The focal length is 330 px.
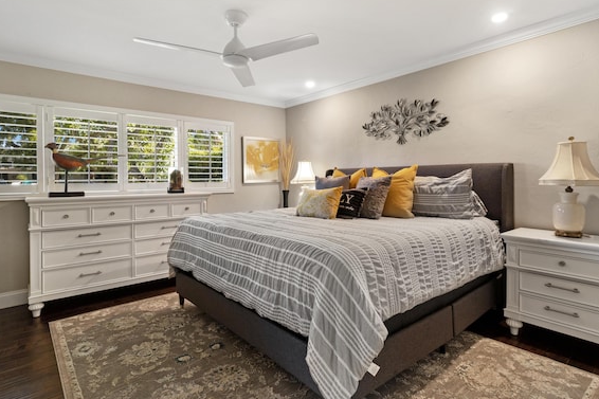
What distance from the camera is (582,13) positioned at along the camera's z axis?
8.54 ft

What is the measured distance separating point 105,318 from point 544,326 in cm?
356

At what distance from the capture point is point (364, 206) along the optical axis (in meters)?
3.01

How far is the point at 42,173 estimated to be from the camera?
3.44 metres

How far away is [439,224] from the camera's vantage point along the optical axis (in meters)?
2.53

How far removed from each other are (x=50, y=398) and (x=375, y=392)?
1828 millimetres

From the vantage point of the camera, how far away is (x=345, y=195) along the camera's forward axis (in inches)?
121

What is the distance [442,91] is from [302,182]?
7.10ft

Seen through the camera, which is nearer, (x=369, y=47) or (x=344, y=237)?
(x=344, y=237)

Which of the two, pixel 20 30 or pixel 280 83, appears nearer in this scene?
pixel 20 30

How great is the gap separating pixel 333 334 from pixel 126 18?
277cm

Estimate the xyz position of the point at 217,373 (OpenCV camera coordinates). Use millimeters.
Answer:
(-518, 1091, 2092)

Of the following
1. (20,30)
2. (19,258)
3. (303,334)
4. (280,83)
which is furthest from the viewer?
(280,83)

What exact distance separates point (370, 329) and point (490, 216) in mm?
2142

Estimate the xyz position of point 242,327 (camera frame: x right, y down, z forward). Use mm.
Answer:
(-380, 854, 2217)

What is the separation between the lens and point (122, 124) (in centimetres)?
394

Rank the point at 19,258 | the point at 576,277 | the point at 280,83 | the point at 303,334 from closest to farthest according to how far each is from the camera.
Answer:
the point at 303,334 < the point at 576,277 < the point at 19,258 < the point at 280,83

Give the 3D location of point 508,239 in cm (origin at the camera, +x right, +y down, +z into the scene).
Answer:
(163, 31, 262)

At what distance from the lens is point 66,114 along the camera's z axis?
357 centimetres

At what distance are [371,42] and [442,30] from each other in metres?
0.62

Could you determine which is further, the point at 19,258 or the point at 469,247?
the point at 19,258

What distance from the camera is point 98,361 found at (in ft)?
7.31

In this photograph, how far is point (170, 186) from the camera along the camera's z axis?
13.6 feet
